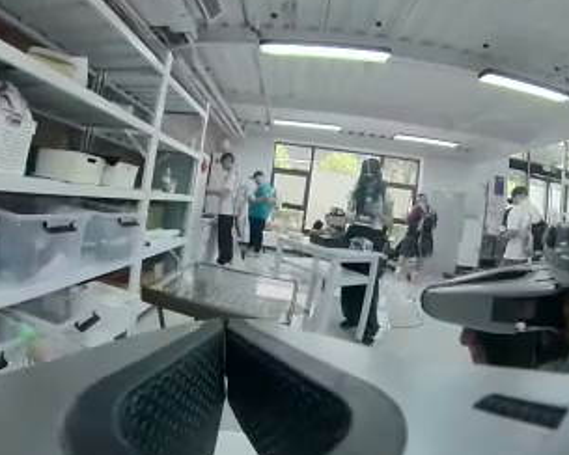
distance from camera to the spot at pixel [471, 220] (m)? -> 5.37 m
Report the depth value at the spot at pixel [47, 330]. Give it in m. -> 0.83 m
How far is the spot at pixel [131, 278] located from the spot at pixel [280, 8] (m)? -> 2.63 m
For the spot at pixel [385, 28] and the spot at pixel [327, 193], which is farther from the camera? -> the spot at pixel [327, 193]
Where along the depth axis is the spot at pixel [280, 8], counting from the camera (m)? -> 2.18 m
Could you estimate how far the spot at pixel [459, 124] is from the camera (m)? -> 4.31 m
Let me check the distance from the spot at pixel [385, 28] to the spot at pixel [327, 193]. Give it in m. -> 2.84 m
